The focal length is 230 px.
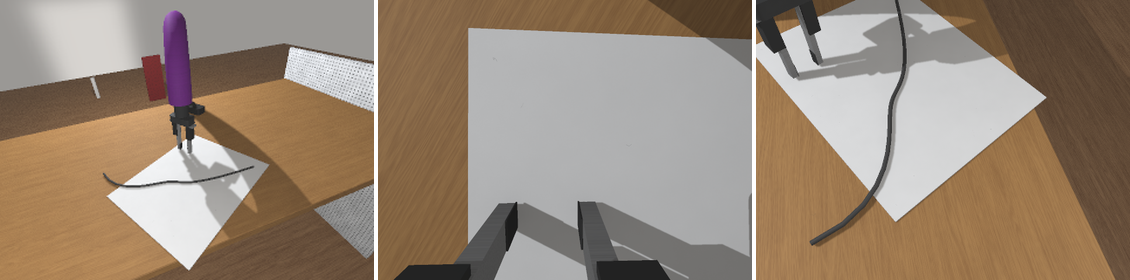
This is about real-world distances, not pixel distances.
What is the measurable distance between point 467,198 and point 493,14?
113 mm

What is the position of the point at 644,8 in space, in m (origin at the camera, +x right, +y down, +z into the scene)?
(0.047, -0.077, 0.135)

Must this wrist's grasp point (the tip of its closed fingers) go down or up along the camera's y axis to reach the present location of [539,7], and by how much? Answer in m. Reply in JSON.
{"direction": "up", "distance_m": 0.123}

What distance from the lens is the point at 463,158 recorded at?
14.4 centimetres

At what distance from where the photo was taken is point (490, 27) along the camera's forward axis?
5.37 inches

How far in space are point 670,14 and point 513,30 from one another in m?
0.092

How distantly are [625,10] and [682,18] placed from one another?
0.111 ft

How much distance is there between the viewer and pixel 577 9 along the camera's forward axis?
5.32 inches

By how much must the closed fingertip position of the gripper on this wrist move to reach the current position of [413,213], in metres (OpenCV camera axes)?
(-0.086, 0.002, 0.007)

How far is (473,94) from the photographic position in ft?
0.452

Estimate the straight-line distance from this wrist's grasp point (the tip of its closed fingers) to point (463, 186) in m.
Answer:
0.056

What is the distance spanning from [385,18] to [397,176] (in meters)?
0.095

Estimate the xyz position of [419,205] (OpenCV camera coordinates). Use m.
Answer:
(-0.093, 0.041, 0.147)

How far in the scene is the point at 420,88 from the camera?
5.51 inches

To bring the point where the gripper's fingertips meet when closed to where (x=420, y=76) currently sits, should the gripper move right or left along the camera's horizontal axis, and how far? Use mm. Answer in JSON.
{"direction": "left", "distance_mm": 77}

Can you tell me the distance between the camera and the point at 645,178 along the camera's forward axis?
0.142 meters

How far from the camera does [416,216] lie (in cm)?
14.8

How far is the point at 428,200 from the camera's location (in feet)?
0.481

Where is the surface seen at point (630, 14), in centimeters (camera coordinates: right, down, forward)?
(3.9, -7.4, 13.5)

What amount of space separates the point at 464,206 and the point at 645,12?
0.162m

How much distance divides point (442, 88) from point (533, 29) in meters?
0.066

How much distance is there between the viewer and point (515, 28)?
0.448 feet
